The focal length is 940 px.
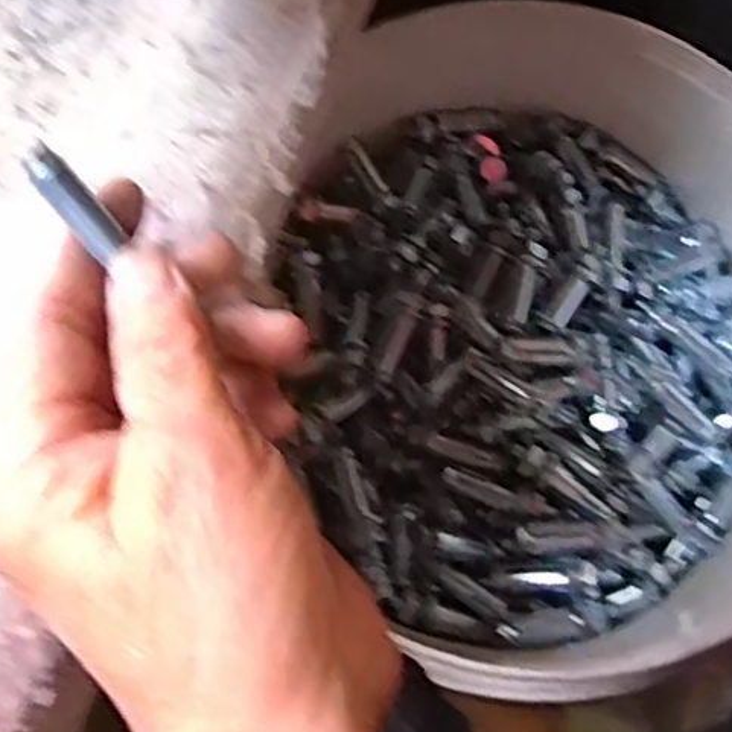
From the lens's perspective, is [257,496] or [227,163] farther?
[227,163]

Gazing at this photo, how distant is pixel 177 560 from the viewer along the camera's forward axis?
177 millimetres

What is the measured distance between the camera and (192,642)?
17.5cm

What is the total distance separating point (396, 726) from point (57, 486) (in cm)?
8.1

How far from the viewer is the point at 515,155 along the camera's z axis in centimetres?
53.3

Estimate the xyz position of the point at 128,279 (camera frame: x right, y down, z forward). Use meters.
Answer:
(-0.052, -0.019, 0.207)

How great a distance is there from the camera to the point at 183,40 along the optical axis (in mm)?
273

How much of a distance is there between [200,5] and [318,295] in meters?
0.247

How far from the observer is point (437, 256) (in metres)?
0.503

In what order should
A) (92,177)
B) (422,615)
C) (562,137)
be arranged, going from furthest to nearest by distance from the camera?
1. (562,137)
2. (422,615)
3. (92,177)

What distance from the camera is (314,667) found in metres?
0.181

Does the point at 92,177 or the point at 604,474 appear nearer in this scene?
the point at 92,177

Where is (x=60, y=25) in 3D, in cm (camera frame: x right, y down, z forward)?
(-9.5, -10.6, 28.0)

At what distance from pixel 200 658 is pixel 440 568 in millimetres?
319

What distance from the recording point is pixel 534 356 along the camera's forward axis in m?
0.461

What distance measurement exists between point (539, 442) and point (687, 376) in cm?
9.2

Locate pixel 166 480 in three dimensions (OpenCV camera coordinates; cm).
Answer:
(-3.7, 2.1, 17.9)

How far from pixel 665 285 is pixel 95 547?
1.280 feet

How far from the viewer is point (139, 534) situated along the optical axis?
7.02 inches

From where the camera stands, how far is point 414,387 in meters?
0.486

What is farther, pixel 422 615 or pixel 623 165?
pixel 623 165

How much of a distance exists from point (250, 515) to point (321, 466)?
0.321m

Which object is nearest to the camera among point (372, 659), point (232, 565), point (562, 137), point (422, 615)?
point (232, 565)
